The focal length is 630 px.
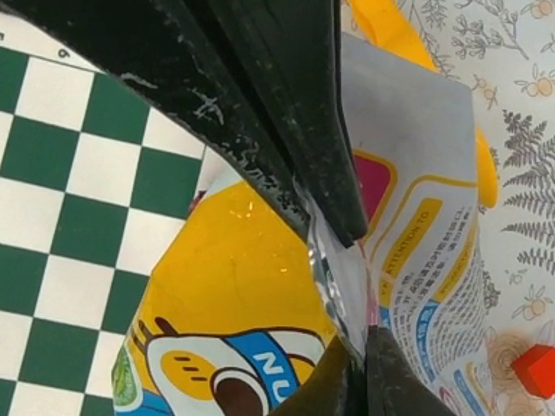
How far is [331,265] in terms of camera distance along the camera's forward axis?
124 mm

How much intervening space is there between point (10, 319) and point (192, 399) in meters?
0.198

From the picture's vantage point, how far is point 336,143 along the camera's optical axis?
0.111 m

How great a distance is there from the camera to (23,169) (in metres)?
0.386

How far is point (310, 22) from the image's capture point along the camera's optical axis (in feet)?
0.298

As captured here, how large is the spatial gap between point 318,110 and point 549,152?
0.366 m

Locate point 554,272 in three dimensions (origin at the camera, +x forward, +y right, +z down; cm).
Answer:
(40.9, 19.2, 4.4)

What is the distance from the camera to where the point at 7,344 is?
37.1 centimetres

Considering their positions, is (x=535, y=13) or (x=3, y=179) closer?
(x=3, y=179)

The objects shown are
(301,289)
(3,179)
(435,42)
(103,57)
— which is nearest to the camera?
(103,57)

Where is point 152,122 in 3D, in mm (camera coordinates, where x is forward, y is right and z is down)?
(396, -73, -50)

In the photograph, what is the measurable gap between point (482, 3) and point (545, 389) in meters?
0.265

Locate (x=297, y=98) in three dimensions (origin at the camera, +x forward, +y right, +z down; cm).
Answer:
(10.1, 0.4, -1.7)

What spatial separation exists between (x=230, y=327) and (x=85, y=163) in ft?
0.744

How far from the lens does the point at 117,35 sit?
87 millimetres

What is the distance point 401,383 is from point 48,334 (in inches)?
12.34

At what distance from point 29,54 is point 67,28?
0.338 metres

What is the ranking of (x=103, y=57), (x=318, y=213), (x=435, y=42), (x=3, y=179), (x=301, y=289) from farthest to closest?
(x=435, y=42), (x=3, y=179), (x=301, y=289), (x=318, y=213), (x=103, y=57)

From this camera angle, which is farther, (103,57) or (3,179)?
(3,179)

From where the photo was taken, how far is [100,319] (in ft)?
1.239

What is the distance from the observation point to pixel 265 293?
7.24 inches

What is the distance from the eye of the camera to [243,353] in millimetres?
194

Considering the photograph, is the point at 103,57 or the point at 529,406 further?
the point at 529,406
